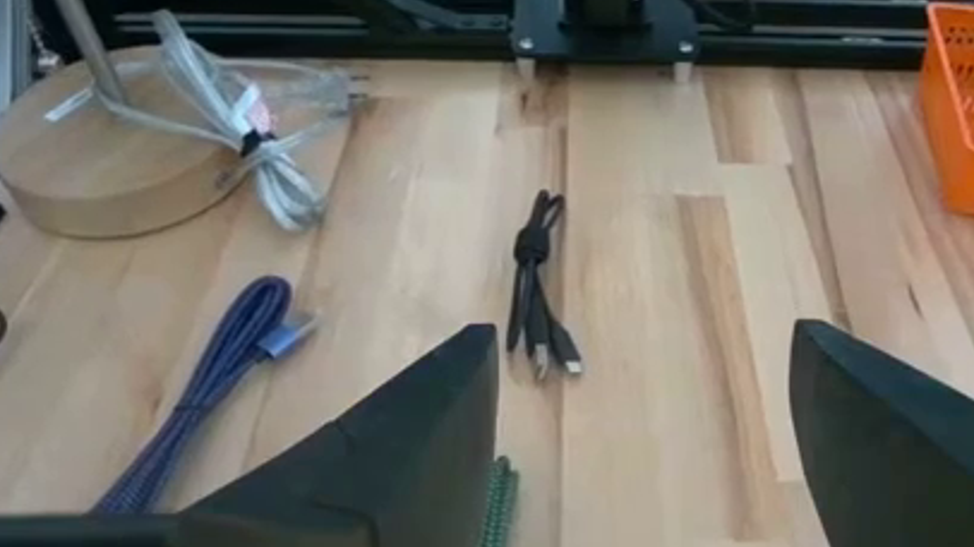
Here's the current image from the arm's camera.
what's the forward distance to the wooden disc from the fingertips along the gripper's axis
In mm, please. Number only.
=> 297
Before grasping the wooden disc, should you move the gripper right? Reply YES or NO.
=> NO
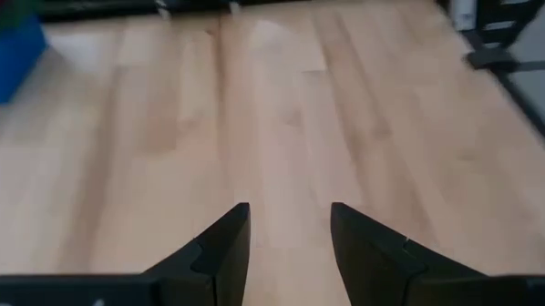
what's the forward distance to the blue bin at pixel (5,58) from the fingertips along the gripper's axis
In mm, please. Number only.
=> 285
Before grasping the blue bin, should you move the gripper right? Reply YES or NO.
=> NO
